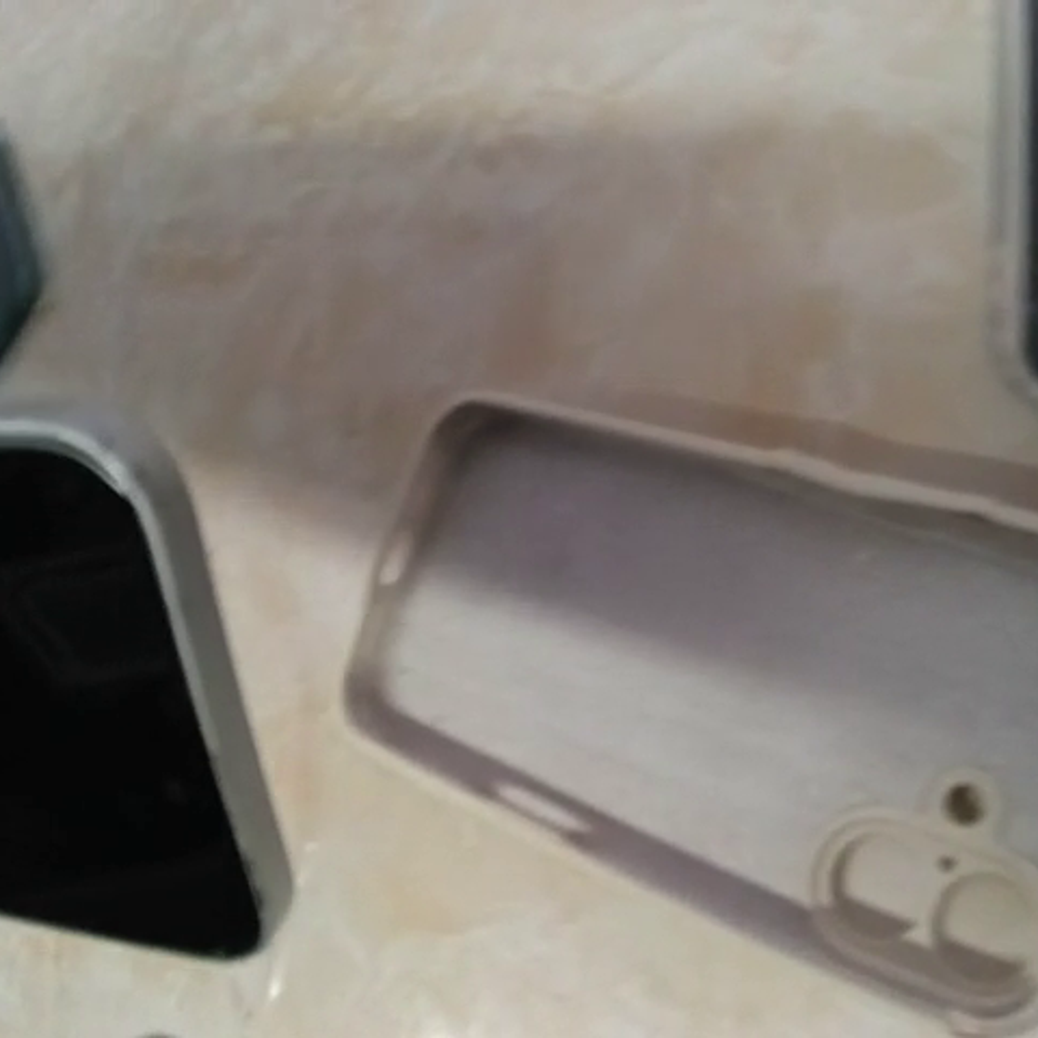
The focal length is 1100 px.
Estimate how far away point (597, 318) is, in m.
0.222
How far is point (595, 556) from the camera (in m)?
0.209
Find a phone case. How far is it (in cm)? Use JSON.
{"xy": [846, 703], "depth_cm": 17.5}
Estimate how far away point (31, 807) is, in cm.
11.9
